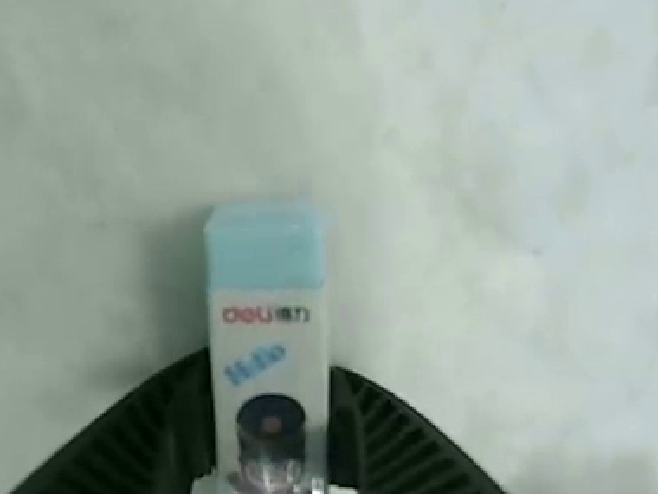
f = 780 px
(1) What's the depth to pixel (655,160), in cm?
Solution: approximately 12.1 centimetres
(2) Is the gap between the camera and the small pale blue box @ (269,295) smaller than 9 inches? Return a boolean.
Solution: true
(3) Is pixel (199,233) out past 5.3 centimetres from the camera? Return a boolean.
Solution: true
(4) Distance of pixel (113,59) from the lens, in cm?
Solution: approximately 11.4 centimetres
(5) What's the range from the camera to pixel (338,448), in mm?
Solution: approximately 116 millimetres
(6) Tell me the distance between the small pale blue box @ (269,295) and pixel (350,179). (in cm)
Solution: approximately 2.4 centimetres
